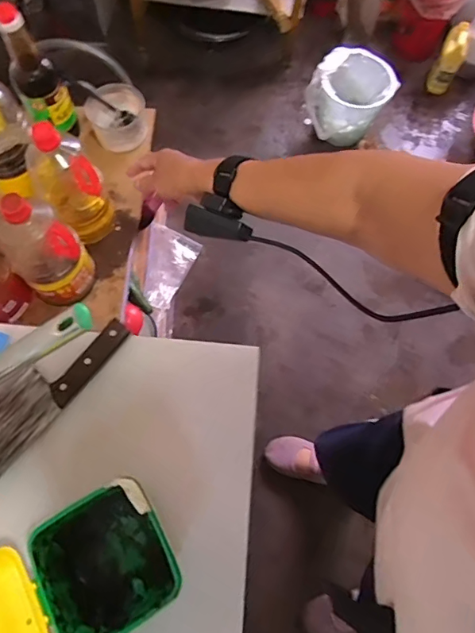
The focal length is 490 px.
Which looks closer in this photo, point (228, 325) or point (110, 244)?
point (110, 244)

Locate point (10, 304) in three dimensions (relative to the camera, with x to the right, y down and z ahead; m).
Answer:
(-0.334, -0.021, 0.709)

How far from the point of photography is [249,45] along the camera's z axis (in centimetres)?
150.0

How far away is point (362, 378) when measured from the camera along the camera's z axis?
1.323 m

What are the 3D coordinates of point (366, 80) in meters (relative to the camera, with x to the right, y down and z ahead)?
(0.378, -0.696, 1.354)

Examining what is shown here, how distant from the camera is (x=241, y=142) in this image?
147.8 centimetres

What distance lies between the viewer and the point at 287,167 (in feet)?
1.397

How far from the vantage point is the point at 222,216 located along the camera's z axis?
48.6 cm

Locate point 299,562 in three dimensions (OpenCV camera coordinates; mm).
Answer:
(136, 535, 1173)

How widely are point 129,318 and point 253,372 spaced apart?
40.0cm

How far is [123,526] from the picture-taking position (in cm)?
54.8

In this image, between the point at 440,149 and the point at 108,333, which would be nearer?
the point at 108,333

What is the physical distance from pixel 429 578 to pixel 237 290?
3.539 ft

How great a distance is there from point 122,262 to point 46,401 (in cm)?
29.9

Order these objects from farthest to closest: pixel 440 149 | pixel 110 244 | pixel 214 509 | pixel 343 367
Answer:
1. pixel 440 149
2. pixel 343 367
3. pixel 110 244
4. pixel 214 509

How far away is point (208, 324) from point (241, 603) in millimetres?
851

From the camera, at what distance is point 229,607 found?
0.532 m

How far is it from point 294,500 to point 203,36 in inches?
54.67

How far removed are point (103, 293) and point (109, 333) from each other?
0.225m

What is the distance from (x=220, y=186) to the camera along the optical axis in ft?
1.624

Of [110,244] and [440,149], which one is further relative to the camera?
[440,149]

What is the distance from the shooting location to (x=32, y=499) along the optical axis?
0.571 m

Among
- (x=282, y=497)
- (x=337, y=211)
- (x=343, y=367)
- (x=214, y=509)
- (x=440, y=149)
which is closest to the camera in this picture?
(x=337, y=211)
